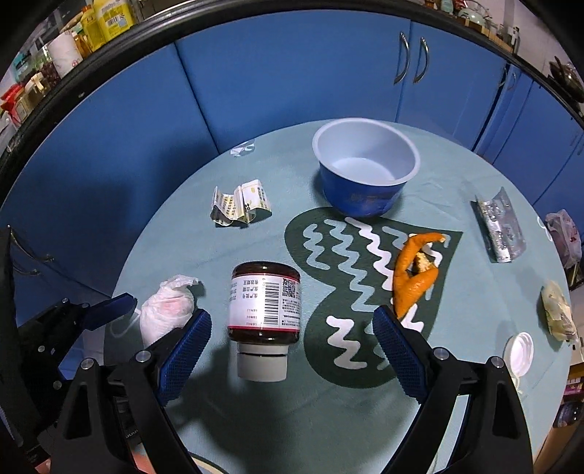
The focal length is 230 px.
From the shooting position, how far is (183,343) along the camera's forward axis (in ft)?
0.257

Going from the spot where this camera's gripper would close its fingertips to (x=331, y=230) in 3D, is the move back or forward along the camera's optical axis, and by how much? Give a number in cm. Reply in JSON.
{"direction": "forward", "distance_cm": 5.2}

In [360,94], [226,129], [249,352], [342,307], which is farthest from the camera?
[360,94]

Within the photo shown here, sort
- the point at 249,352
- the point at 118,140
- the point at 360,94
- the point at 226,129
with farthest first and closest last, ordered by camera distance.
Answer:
the point at 360,94
the point at 226,129
the point at 118,140
the point at 249,352

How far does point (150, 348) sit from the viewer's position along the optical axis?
7.1 cm

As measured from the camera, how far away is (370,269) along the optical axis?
0.162 meters

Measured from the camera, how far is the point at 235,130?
267 mm

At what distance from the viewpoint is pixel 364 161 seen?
201 millimetres

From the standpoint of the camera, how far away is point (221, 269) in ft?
0.573

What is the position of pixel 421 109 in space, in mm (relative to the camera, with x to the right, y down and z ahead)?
(304, -326, 389)

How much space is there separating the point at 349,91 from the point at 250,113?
168mm

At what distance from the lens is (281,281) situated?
0.400 feet

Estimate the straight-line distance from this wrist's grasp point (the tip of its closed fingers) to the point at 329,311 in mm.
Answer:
34

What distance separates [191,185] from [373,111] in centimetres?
34.7

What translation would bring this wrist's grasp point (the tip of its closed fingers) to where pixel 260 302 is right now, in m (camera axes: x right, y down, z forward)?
(-0.018, -0.008, -0.015)

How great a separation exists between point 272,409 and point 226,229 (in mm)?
150

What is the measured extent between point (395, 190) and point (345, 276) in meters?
0.073

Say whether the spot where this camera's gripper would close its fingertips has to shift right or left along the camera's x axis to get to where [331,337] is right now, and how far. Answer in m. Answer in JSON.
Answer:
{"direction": "right", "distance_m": 0.026}

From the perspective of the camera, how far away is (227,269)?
0.571ft

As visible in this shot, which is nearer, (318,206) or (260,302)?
(260,302)

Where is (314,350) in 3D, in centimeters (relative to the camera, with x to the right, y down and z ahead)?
(1.5, 7.0, 13.9)

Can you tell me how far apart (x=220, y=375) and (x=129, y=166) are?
0.851 ft

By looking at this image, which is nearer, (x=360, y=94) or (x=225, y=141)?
(x=225, y=141)

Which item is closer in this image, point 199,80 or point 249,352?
point 249,352

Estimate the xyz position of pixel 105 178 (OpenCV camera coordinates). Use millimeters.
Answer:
(-239, -89, 202)

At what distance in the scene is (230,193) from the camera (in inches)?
8.38

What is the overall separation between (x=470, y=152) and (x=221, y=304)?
35.6 centimetres
